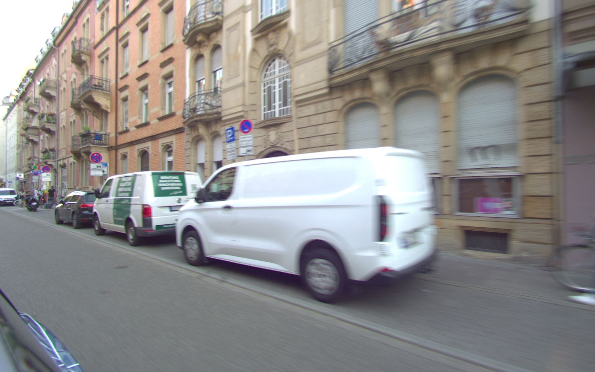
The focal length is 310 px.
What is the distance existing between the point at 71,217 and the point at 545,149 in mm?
14896

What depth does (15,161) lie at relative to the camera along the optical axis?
5169 centimetres

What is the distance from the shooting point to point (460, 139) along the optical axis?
6.60m

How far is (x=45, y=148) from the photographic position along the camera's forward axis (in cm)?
3539

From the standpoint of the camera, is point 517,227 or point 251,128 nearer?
point 517,227

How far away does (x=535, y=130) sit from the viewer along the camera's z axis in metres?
5.53

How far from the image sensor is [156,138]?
624 inches

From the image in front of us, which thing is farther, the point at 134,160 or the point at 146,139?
the point at 134,160

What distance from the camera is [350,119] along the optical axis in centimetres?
848

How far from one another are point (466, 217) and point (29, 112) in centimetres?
4942

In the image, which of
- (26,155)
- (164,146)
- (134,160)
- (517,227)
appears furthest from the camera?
(26,155)

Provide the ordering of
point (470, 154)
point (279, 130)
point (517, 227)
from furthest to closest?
point (279, 130) → point (470, 154) → point (517, 227)

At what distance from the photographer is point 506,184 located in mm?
5899

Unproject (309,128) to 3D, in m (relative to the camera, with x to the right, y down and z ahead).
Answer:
(0.49, -1.61, 9.02)

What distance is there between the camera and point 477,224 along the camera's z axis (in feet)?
19.8

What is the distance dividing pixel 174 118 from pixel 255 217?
11749 millimetres

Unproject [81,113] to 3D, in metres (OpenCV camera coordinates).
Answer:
(-16.93, -5.53, 24.81)

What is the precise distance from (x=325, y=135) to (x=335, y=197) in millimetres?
5048

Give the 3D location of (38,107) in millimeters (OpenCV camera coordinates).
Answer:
(-31620, -9418, 38452)

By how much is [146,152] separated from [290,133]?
10331mm

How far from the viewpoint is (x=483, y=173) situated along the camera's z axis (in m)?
6.36

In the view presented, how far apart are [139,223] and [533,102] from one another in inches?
342

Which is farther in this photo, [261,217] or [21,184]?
[21,184]
